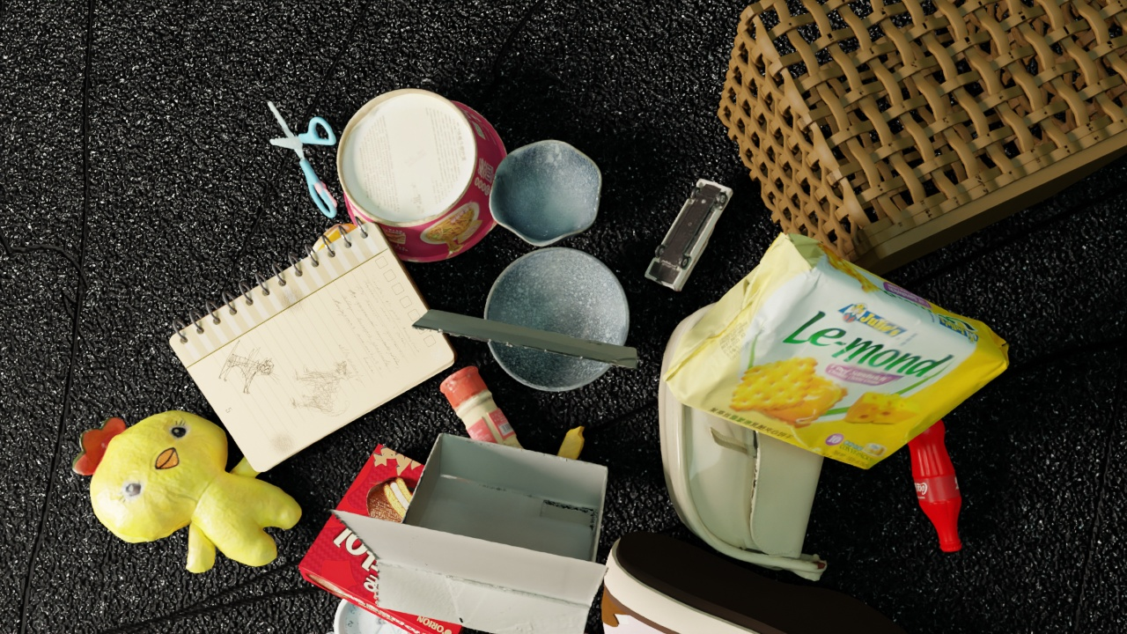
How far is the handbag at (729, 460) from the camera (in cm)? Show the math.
Edges: (664, 350), (823, 571)
True size ≈ 24.2 cm
Size in pixels = √((823 - 664)² + (571 - 350)²) = 272 px
Focal length ≈ 810 px
Depth = focal length × true size / size in pixels = 810 × 24.2 / 272 = 72.1 cm
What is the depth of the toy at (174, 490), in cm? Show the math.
Edges: (86, 431), (285, 529)
True size ≈ 21.4 cm
Size in pixels = √((285 - 86)² + (529 - 431)²) = 222 px
Depth = focal length × true size / size in pixels = 810 × 21.4 / 222 = 78.1 cm
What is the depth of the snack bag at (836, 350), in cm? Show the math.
Edges: (664, 378), (1007, 348)
True size ≈ 26.9 cm
Size in pixels = √((1007 - 664)² + (378 - 348)²) = 344 px
Depth = focal length × true size / size in pixels = 810 × 26.9 / 344 = 63.3 cm
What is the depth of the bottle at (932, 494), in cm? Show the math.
Edges: (923, 431), (952, 552)
True size ≈ 11.4 cm
Size in pixels = √((952 - 923)² + (552 - 431)²) = 124 px
Depth = focal length × true size / size in pixels = 810 × 11.4 / 124 = 74.5 cm
